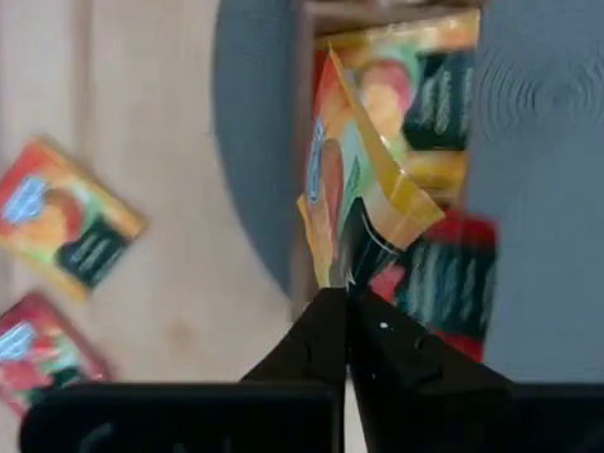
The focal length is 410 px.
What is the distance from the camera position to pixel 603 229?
23.4 centimetres

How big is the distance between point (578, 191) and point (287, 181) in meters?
0.166

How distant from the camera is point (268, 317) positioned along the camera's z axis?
243mm

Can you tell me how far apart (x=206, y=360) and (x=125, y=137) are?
0.138 meters

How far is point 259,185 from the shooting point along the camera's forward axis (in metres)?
0.229

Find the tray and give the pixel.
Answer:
(310,76)

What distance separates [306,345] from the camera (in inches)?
2.76

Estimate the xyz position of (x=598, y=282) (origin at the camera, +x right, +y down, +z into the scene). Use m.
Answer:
(0.177, 0.033, 0.239)

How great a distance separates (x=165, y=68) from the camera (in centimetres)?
21.8

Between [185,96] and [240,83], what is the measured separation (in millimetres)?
31

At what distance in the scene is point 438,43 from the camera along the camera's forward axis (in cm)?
18.1

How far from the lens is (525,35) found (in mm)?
215

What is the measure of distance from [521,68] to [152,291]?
24.1 centimetres

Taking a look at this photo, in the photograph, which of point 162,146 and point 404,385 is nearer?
point 404,385

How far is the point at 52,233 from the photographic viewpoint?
0.754 feet

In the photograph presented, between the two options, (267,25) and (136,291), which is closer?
(267,25)

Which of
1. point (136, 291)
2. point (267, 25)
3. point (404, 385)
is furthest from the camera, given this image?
point (136, 291)

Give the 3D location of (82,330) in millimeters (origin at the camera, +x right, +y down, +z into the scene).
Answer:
(-132, 62, 244)
